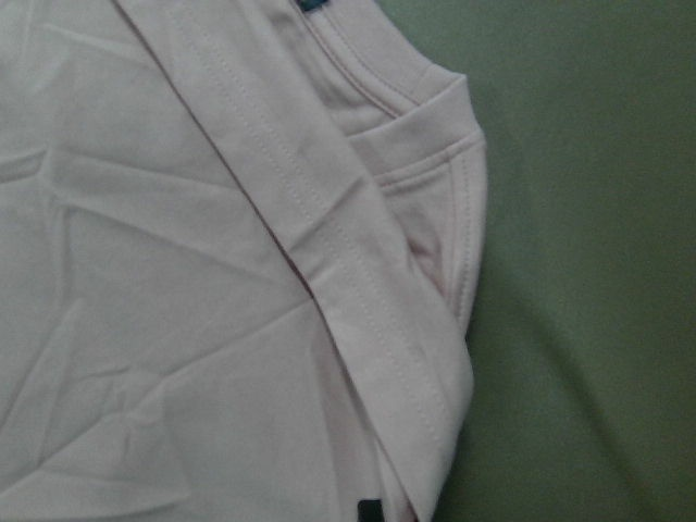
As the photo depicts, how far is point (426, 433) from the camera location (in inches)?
6.30

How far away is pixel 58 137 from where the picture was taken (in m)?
0.178

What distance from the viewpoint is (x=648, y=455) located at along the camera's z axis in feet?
0.554

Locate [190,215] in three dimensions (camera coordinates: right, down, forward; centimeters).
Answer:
(-5.5, -1.5, 17.5)

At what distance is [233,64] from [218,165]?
35 millimetres

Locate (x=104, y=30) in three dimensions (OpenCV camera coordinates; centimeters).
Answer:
(-8.7, -8.1, 17.8)

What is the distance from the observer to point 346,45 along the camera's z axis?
0.176 metres

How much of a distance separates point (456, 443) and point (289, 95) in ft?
0.422

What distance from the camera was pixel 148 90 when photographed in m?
0.177

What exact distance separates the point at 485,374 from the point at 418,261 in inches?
1.77

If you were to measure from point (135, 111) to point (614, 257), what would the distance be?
17.4cm

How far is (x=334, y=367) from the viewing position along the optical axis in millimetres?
172

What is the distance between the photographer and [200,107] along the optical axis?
174mm

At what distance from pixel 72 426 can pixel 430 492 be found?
0.123 metres

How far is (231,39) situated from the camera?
0.571 feet

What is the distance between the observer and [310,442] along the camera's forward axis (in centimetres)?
17.1

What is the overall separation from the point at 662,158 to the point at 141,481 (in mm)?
210

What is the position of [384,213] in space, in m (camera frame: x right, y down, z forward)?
(0.012, -0.015, 0.167)
